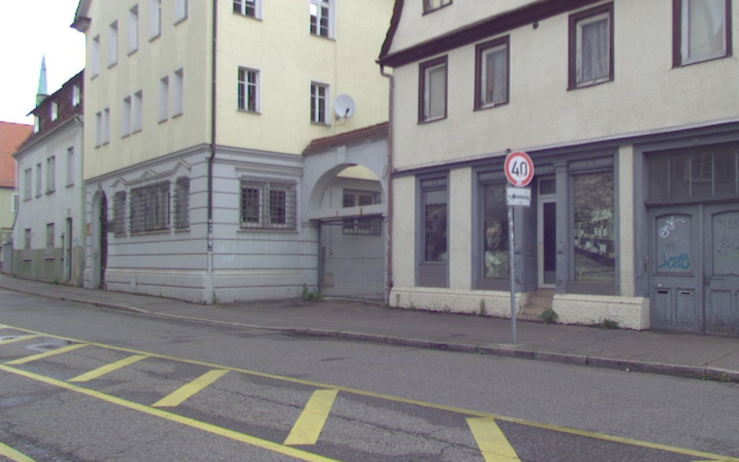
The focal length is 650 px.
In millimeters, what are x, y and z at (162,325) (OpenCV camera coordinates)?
(-4696, 2108, 15395)

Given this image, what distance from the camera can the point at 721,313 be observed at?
36.1 ft

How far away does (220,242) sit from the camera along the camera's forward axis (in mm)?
19711

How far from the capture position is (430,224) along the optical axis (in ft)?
55.1

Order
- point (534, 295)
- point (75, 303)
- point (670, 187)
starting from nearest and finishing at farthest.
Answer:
point (670, 187) → point (534, 295) → point (75, 303)

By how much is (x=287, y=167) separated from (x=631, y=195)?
38.5ft

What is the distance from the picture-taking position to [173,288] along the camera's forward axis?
2090 cm

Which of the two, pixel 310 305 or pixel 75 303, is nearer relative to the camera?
pixel 310 305

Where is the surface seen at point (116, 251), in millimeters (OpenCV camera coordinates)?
(-9447, 783, 25472)

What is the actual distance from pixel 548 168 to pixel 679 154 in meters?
2.84

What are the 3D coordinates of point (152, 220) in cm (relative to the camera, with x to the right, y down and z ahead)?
(-744, -33, 2338)

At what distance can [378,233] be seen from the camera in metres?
23.2

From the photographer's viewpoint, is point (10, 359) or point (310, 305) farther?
point (310, 305)

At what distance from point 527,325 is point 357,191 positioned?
10.8 m

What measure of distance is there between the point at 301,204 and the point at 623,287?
38.4 ft

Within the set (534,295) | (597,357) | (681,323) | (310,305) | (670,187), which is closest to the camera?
(597,357)

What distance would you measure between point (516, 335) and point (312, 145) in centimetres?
1142

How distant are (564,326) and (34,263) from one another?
3190 centimetres

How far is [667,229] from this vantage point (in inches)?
469

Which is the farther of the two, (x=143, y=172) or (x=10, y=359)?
(x=143, y=172)

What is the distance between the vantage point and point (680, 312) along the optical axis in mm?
11621

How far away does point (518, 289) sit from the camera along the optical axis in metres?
14.3

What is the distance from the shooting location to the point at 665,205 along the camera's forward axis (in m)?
11.8
